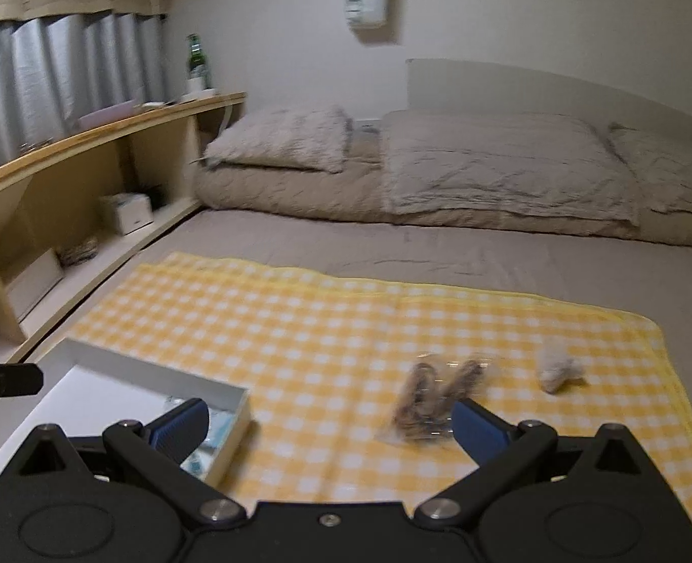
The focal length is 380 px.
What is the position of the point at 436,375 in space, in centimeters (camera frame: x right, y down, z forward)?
(11.5, 11.8, 45.7)

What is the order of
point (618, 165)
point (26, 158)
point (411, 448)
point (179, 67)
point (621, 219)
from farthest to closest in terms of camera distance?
point (179, 67) → point (618, 165) → point (621, 219) → point (26, 158) → point (411, 448)

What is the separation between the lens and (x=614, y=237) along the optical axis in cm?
79.9

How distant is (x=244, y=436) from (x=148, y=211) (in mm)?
705

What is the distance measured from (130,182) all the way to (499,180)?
106.5cm

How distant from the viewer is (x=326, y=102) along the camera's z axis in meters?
1.089

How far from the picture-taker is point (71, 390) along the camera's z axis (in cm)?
40.7

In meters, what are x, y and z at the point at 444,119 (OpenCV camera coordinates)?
(0.283, -0.469, 0.993)

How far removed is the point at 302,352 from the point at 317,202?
1.614ft

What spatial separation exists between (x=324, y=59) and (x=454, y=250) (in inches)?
31.58

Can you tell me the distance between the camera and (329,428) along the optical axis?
402mm

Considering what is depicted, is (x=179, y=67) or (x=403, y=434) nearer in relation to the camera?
(x=403, y=434)

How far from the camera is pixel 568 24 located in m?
0.852

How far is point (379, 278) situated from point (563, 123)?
0.818 meters

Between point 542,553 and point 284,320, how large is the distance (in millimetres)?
558

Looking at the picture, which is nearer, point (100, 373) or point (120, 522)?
point (120, 522)

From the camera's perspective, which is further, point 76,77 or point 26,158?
point 76,77

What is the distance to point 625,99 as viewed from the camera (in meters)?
0.915

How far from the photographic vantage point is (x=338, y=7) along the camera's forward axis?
989mm

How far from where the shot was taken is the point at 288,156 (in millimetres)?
939

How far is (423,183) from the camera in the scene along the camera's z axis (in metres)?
0.871

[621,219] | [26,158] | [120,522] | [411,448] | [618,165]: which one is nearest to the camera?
[120,522]

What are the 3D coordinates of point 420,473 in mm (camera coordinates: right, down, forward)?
(77, 191, 339)
